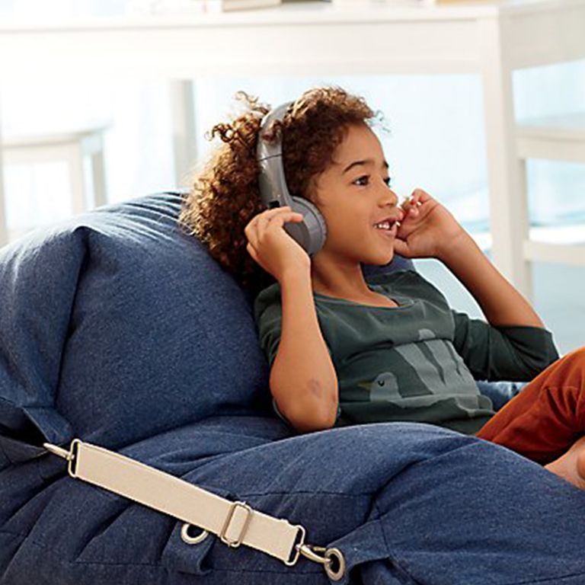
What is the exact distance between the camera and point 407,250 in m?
3.15

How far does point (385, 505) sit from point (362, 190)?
715 millimetres

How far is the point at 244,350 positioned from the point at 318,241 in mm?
153

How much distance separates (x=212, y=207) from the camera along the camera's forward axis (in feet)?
9.39

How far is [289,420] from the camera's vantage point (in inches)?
105

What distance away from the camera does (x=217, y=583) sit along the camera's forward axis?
2329 millimetres

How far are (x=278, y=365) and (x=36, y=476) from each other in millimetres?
288

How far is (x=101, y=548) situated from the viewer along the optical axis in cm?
245

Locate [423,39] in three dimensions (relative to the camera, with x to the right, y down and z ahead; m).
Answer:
(0.23, -0.44, 4.28)

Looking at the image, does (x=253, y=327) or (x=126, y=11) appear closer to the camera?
(x=253, y=327)

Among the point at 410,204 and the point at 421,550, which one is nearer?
the point at 421,550

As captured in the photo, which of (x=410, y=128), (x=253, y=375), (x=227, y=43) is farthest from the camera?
(x=410, y=128)

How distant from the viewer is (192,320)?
272 centimetres

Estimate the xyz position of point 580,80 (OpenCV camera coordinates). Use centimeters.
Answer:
(87, -64, 750)

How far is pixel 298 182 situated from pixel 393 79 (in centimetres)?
461

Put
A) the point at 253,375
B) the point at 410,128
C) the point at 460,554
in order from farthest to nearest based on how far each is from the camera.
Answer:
1. the point at 410,128
2. the point at 253,375
3. the point at 460,554

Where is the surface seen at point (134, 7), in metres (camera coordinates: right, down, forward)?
(-0.31, -0.55, 4.77)

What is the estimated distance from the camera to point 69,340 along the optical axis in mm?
2633

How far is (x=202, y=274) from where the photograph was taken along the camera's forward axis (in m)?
2.80

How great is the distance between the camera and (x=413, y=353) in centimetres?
284

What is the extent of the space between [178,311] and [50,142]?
106 inches

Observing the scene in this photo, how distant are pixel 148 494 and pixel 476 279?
0.78m
